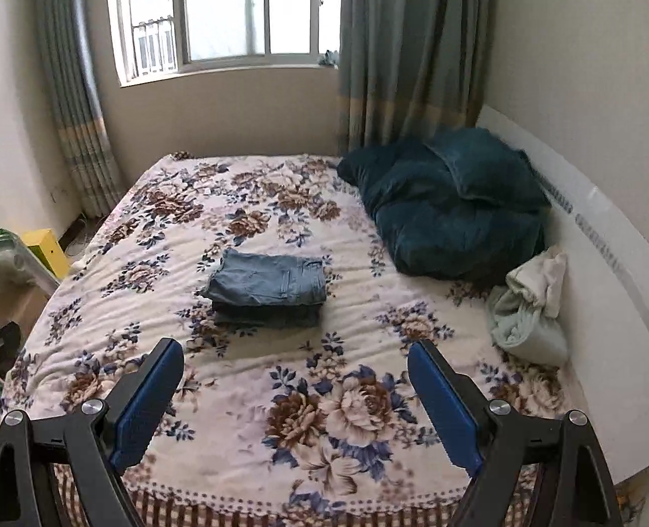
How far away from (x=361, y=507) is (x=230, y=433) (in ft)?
1.156

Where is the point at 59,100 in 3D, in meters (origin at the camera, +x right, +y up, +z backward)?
(-1.765, 1.114, -1.295)

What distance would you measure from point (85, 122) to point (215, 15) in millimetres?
1116

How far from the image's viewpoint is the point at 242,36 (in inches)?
58.86

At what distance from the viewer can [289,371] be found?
780 mm

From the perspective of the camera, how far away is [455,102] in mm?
1559

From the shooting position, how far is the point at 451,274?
1033 mm

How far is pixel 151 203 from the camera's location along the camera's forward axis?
51.42 inches

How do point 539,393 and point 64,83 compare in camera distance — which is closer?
point 539,393

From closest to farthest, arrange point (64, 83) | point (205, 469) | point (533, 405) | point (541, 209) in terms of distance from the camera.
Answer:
point (205, 469), point (533, 405), point (541, 209), point (64, 83)

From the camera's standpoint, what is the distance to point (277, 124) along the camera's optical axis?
1709 millimetres

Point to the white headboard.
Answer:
(599, 268)

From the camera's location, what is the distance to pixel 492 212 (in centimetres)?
97.8

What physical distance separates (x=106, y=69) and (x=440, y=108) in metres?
2.163

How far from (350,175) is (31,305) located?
1869mm

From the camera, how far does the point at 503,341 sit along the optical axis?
84.2 centimetres

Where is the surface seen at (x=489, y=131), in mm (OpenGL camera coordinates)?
(961, 736, -1478)

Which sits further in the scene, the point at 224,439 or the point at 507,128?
the point at 507,128
